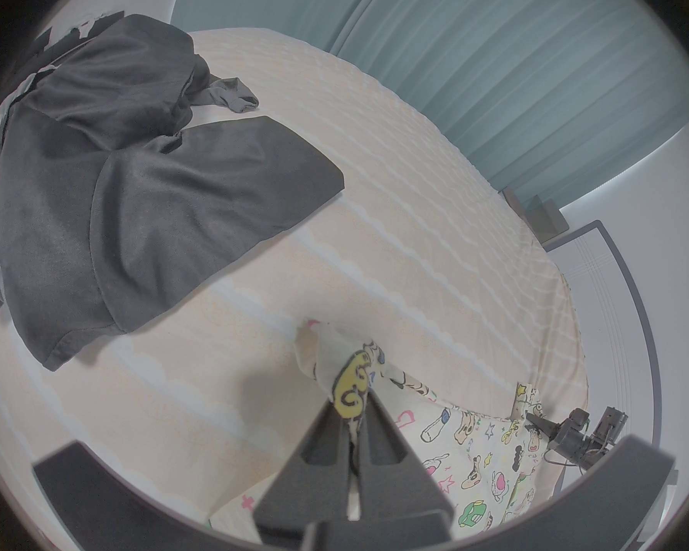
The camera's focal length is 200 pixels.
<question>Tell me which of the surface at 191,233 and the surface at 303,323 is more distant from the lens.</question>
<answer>the surface at 303,323</answer>
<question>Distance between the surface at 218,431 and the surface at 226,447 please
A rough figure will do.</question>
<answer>around 1 centimeter</answer>
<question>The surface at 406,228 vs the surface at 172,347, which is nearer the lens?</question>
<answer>the surface at 172,347</answer>
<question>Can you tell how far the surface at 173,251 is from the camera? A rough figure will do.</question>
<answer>around 10 centimeters</answer>
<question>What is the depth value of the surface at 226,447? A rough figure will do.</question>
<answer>around 9 centimeters</answer>
